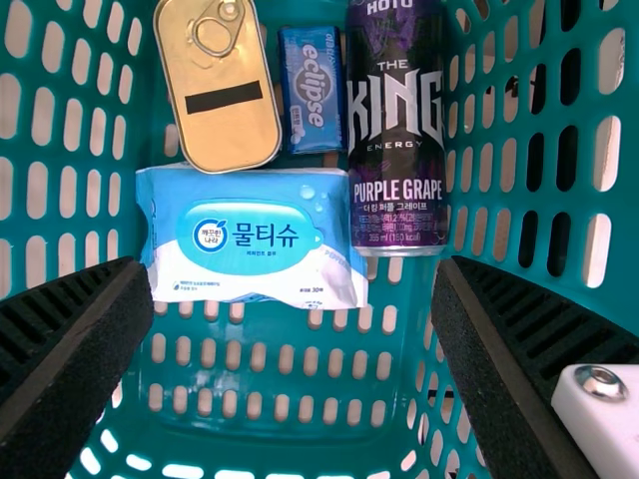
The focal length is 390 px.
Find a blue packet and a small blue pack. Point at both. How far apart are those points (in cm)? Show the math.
Blue packet: at (261, 235), depth: about 22.7 cm
Small blue pack: at (310, 50), depth: about 24.1 cm
Difference across the image: about 11.8 cm
Depth difference = 24.1 - 22.7 = 1.4 cm
Total distance = sqrt(difference across the image^2 + depth difference^2) = sqrt(11.8^2 + 1.4^2) = 11.9 cm
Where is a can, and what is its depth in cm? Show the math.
Location: (393, 35)
Opposite edges: (348, 128), (444, 127)
Size in the image = sqrt((444 - 348)^2 + (128 - 127)^2) = 96 px
Actual size: about 5.4 cm
Depth = focal length * actual size / size in the image = 390 * 5.4 / 96 = 21.9 cm
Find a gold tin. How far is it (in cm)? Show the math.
Location: (210, 39)
Opposite edges: (170, 92), (267, 70)
Size in the image = sqrt((267 - 170)^2 + (92 - 70)^2) = 99 px
Actual size: about 5.5 cm
Depth = focal length * actual size / size in the image = 390 * 5.5 / 99 = 21.7 cm
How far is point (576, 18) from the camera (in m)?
0.149
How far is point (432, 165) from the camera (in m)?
0.211
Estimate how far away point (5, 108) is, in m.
0.156
